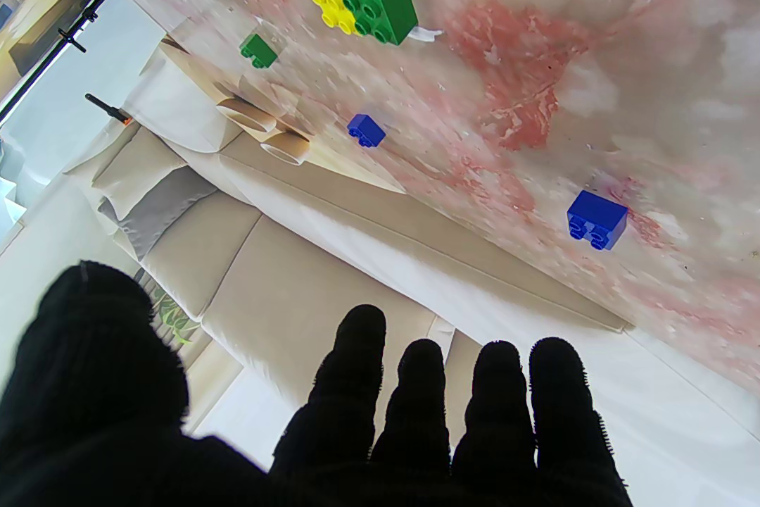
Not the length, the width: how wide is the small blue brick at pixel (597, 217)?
Just about 36 millimetres.
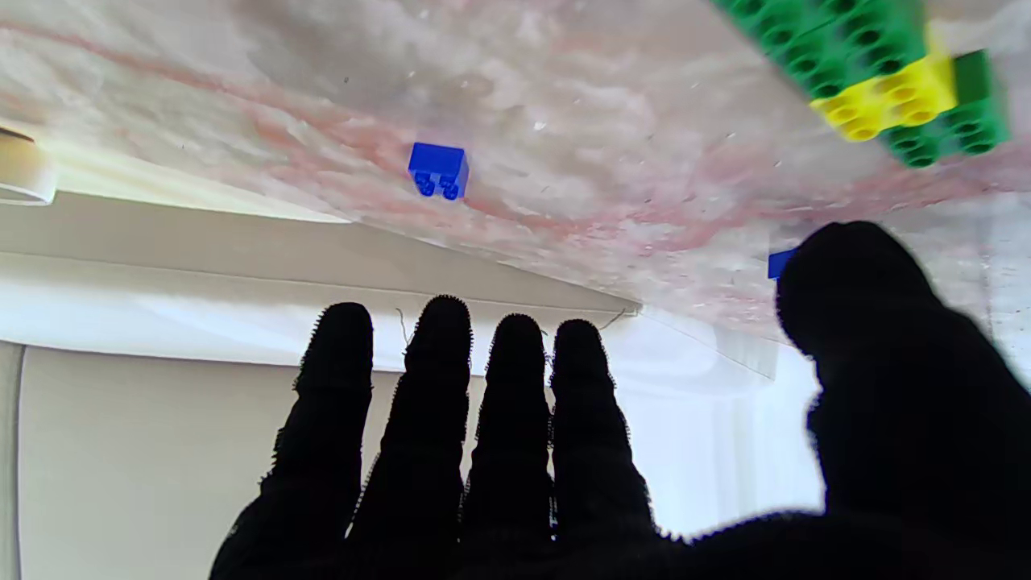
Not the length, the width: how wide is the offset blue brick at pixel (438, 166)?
Just about 37 millimetres.
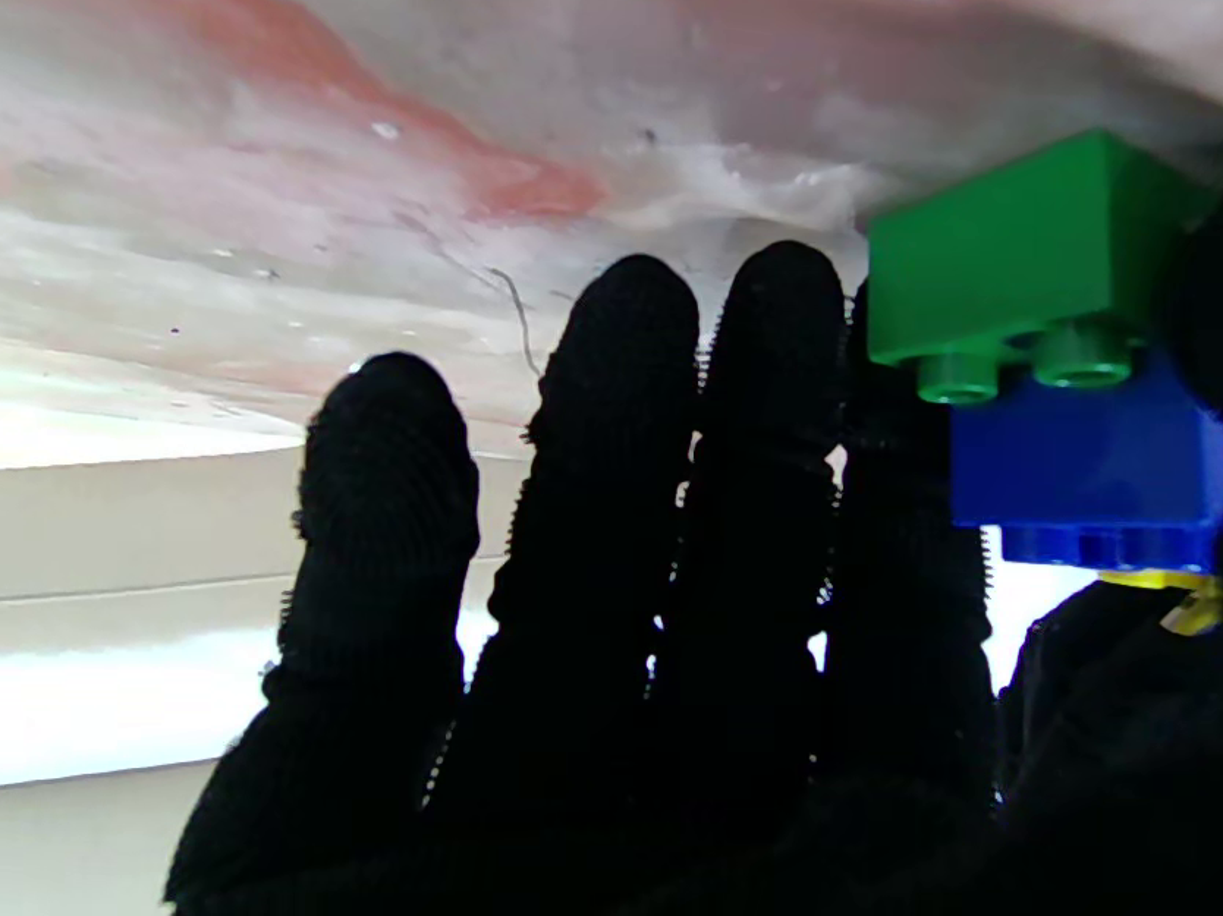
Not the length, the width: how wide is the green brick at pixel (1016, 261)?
Just about 32 millimetres.
